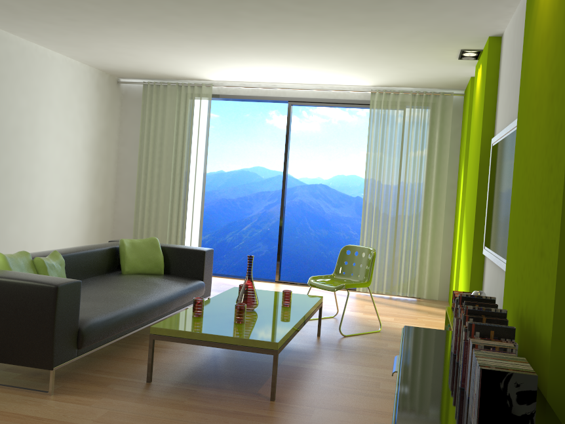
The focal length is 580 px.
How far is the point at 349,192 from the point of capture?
13.7 meters

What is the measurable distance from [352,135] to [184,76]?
22.2 feet

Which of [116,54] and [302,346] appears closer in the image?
[302,346]

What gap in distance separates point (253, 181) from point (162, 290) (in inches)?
365

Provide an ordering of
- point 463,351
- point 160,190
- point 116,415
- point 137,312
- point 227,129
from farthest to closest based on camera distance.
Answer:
point 227,129 > point 160,190 > point 137,312 > point 116,415 > point 463,351

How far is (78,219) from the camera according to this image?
745cm

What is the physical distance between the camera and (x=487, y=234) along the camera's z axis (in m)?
4.48

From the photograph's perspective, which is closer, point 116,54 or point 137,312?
point 137,312

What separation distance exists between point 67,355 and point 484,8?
3591 mm

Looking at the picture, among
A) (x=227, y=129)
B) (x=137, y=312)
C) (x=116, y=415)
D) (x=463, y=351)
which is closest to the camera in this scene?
(x=463, y=351)

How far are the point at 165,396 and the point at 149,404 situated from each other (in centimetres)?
14

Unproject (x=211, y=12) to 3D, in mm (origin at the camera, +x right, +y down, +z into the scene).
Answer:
(-575, -1617, 4688)

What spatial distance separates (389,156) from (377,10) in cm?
315

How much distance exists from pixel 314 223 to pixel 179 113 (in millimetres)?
6535

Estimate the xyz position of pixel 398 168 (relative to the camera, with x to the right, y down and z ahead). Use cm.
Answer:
(145, -54, 725)

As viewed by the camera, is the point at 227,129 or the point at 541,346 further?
the point at 227,129

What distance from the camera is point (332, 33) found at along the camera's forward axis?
5019 mm

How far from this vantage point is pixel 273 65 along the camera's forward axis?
654cm

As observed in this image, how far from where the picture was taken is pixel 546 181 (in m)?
2.24

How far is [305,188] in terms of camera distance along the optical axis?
13.9 meters

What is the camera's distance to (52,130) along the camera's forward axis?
6759 mm

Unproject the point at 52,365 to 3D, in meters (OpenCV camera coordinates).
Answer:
(-1.28, 0.85, 3.28)

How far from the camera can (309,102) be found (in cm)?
766
